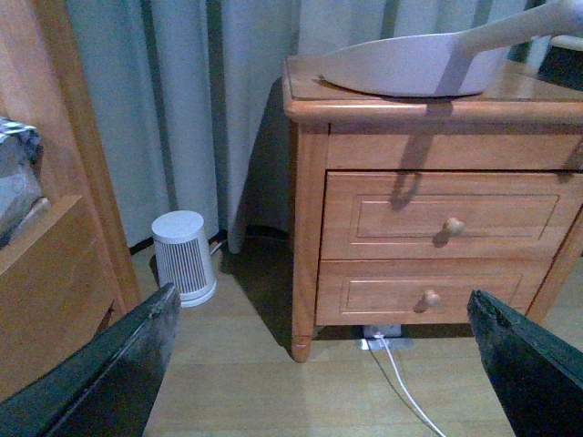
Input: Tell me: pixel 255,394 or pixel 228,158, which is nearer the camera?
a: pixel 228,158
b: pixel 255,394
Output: b
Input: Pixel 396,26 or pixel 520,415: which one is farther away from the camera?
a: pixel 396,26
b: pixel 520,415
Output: a
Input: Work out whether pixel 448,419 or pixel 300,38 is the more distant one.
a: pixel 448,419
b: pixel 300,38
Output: b
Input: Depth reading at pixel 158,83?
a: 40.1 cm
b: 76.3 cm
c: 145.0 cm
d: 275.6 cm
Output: b
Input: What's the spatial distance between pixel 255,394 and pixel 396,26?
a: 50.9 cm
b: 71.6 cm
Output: b
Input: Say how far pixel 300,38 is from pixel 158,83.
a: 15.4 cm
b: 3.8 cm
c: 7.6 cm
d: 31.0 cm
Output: d
